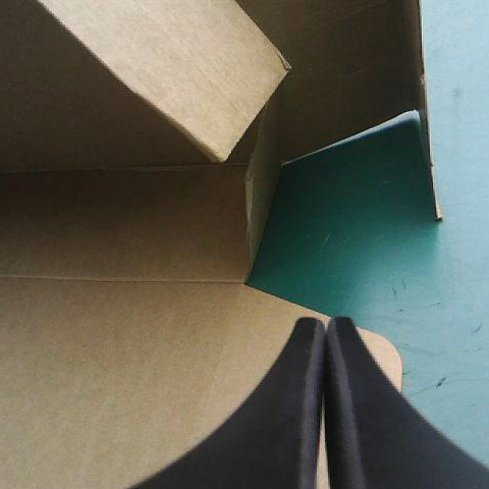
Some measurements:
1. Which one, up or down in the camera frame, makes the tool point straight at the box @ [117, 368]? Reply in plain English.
To point straight at the box @ [117, 368], the robot's hand shifts in its camera picture down.
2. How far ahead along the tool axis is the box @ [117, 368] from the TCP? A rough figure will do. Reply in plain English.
In the gripper's forward direction, the gap from the tips to the box @ [117, 368] measures 13cm.
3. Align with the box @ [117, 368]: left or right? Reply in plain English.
To line up with the box @ [117, 368], the gripper must shift left.
